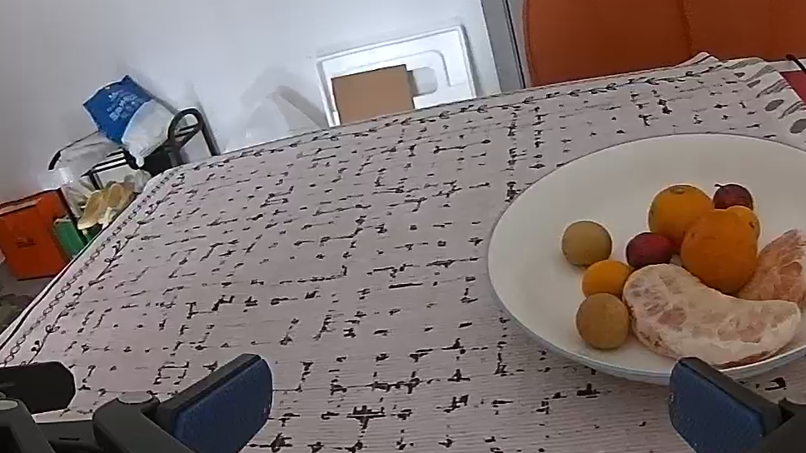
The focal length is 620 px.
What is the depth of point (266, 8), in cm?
182.1
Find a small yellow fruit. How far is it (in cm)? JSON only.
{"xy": [604, 317], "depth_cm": 27.9}
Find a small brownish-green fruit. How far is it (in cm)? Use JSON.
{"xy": [584, 242], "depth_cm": 33.8}
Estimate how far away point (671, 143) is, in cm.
38.0
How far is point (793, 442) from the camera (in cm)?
7.3
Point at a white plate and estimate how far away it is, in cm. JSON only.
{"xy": [613, 186], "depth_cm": 37.7}
